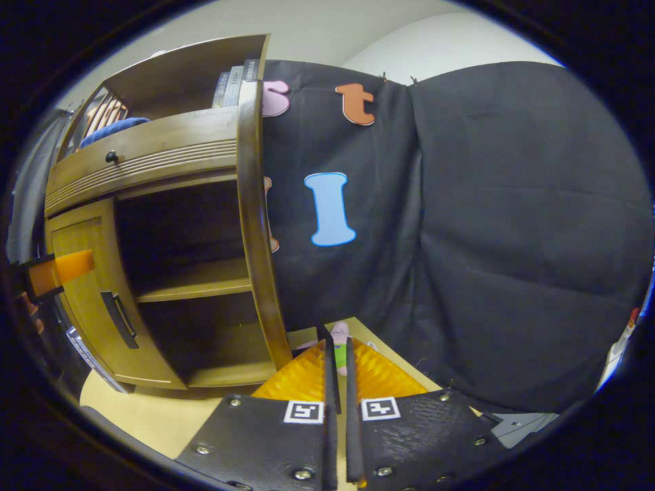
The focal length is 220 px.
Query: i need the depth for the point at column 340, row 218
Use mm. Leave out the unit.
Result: 809
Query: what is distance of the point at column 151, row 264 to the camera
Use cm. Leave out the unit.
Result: 46.1
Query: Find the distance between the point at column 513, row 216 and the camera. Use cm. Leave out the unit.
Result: 50.3
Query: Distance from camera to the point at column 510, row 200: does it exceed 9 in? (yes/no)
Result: yes
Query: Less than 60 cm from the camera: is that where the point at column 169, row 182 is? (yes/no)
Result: yes
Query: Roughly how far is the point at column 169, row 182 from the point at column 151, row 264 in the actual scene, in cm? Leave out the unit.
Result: 36.9
